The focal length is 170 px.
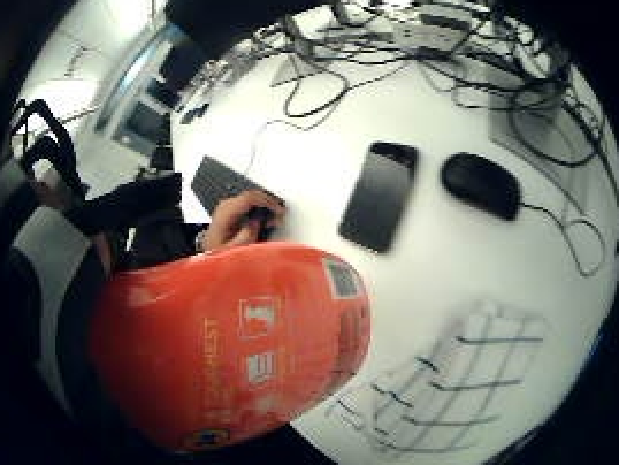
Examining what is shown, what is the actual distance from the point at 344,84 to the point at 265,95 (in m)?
0.218

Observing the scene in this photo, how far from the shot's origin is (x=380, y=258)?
190 mm

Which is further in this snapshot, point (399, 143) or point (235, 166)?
point (235, 166)

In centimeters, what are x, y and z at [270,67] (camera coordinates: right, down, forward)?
(-12.3, -50.4, 38.3)

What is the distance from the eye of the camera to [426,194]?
175 mm

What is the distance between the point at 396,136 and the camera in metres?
0.200

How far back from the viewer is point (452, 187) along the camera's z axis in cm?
15.0

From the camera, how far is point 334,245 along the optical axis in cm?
21.8

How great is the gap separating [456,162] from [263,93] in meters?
0.462

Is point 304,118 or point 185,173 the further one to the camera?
point 185,173

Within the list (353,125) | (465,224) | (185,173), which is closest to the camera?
(465,224)

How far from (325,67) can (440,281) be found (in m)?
0.444

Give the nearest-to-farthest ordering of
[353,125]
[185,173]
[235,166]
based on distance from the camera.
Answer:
[353,125] < [235,166] < [185,173]

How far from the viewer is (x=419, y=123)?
18.6 centimetres

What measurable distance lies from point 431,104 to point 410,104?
0.032 m

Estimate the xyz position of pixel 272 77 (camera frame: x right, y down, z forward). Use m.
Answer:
(-0.104, -0.428, 0.360)

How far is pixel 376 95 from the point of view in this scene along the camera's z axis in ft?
0.731

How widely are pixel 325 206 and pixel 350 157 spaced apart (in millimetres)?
79

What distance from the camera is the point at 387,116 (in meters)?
0.209

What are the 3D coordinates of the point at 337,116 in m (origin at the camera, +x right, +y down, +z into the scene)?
(0.047, -0.195, 0.252)

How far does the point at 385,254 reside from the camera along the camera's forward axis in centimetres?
18.8

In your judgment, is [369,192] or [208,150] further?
[208,150]

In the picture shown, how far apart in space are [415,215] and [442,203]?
36mm
